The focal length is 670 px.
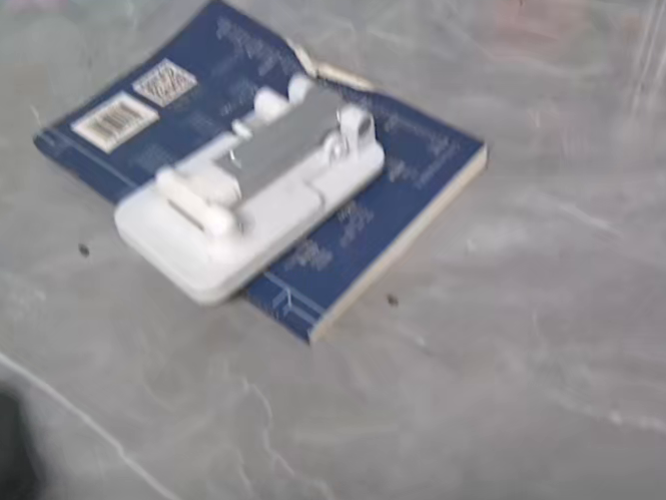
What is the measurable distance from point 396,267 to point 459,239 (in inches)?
1.25

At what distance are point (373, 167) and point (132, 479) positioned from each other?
0.512 ft

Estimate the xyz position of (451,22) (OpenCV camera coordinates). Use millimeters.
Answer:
(74, -128, 414)

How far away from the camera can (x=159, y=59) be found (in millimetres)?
380

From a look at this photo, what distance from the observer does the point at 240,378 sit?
0.26 meters

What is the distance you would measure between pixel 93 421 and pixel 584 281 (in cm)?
19.9

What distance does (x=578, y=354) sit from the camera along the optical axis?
0.25 metres

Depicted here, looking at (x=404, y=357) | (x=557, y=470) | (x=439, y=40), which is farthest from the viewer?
(x=439, y=40)

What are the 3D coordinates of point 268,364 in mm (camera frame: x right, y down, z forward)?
(-23, 42, 260)

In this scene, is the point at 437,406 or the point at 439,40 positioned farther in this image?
the point at 439,40

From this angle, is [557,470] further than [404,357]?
No

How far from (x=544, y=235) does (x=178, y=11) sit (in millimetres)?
274

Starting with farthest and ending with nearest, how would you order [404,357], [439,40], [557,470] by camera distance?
[439,40]
[404,357]
[557,470]

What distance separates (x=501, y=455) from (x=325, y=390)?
2.63 inches

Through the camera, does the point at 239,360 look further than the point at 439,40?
No

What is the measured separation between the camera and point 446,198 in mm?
306

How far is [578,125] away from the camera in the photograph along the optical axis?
0.34m

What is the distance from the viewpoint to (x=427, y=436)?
23.4 centimetres

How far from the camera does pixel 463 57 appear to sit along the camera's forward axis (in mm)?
388

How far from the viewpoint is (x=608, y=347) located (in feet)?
0.83

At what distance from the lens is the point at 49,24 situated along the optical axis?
0.44 metres

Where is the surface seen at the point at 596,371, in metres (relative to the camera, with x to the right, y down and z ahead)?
(0.100, 0.043, 0.246)

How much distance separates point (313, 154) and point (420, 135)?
2.31 inches
